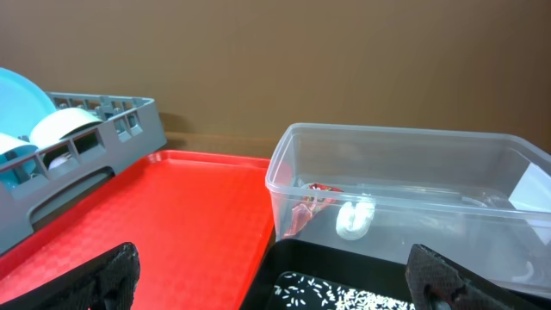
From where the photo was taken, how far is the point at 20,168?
37.1 cm

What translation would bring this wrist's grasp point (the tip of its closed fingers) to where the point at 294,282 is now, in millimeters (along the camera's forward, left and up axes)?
(203, -23, -103)

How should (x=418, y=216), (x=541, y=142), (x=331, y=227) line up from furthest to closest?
(x=541, y=142) > (x=331, y=227) > (x=418, y=216)

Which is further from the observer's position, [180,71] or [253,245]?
[180,71]

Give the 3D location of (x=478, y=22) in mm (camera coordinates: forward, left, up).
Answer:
(463, -344, 220)

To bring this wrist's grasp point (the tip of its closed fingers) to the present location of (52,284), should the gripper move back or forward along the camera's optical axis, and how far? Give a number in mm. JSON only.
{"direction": "back", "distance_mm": 31}

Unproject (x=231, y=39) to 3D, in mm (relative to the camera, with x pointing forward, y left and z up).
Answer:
(571, 85, 236)

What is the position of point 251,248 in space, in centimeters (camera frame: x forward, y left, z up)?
(34.4, 2.6, -11.6)

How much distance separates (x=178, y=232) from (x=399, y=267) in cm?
27.0

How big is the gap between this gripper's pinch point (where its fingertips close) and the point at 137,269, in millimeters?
46

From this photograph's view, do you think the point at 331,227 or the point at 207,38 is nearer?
the point at 331,227

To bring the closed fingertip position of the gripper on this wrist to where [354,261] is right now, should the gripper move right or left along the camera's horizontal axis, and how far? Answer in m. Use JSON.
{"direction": "right", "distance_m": 0.082}

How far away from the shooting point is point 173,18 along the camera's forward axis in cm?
58.0

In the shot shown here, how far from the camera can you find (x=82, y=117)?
454 millimetres

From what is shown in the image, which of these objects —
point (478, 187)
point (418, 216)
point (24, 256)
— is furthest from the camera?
point (478, 187)

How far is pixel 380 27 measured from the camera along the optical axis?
1.640 feet

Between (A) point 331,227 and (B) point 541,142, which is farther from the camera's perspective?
(B) point 541,142

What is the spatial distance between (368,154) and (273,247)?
21.9cm

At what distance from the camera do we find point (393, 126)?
575mm

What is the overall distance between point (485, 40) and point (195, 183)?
55.3cm

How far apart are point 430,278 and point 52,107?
66.6 centimetres

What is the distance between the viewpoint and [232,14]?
1.802 ft

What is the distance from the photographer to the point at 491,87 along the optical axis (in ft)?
1.645

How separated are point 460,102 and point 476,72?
56 mm

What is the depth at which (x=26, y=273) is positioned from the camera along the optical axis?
32.1 centimetres

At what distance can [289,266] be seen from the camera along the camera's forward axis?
12.14 inches

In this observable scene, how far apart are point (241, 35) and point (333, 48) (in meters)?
0.186
